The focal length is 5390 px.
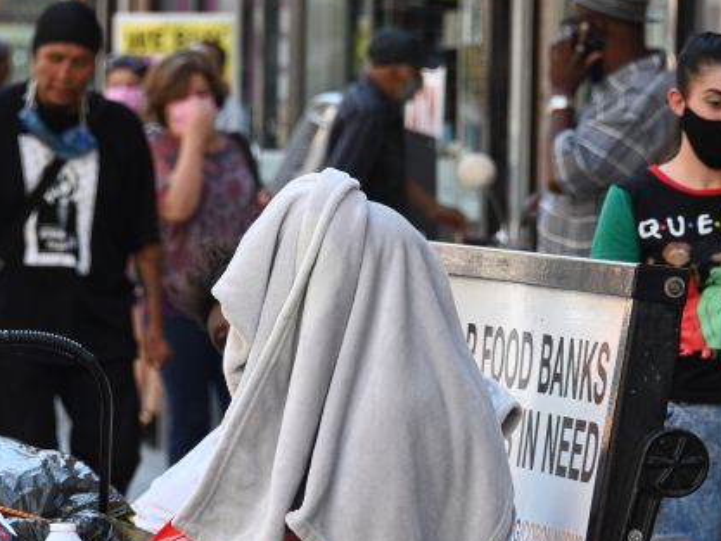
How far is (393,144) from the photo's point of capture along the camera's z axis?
19742 mm

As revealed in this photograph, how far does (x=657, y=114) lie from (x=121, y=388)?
1.68 m

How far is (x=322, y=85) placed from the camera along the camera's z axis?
29.8 meters

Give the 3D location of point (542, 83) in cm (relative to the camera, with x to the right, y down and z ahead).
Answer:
(79, -81, 2339)

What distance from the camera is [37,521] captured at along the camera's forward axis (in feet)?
29.0

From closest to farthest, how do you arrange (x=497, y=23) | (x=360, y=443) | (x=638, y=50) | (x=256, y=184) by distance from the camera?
(x=360, y=443) → (x=638, y=50) → (x=256, y=184) → (x=497, y=23)

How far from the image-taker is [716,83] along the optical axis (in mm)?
10616

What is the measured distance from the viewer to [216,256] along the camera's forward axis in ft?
29.8

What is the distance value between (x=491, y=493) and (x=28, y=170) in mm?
7189

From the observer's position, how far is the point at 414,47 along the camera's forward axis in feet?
64.9

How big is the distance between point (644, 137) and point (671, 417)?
444 cm

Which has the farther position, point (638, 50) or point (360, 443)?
point (638, 50)

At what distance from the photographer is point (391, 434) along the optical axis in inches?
299

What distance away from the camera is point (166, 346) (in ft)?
54.9

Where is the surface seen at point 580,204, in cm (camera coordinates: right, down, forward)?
(63, -19, 1552)

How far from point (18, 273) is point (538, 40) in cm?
893

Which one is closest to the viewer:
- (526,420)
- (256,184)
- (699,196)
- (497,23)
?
(526,420)

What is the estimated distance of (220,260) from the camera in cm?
906

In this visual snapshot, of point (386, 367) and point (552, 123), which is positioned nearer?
point (386, 367)

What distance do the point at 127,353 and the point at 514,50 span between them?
9027 millimetres

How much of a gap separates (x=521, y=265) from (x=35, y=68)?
5.89 metres

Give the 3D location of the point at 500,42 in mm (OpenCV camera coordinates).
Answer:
(630, -1026, 24250)

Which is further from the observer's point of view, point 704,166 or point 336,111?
point 336,111
